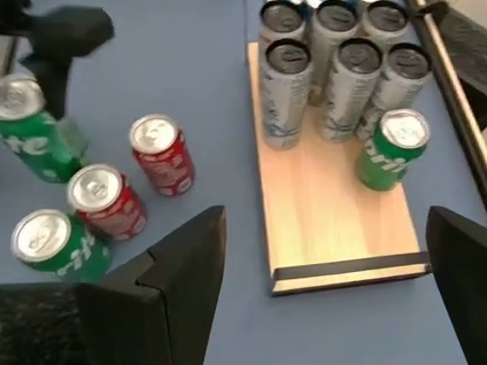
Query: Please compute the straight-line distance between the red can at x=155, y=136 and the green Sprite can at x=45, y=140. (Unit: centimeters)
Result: About 11.0 cm
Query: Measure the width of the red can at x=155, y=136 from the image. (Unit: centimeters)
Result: About 5.7 cm
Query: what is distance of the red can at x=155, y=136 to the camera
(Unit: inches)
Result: About 17.3 in
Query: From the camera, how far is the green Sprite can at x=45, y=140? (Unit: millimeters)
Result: About 381 mm
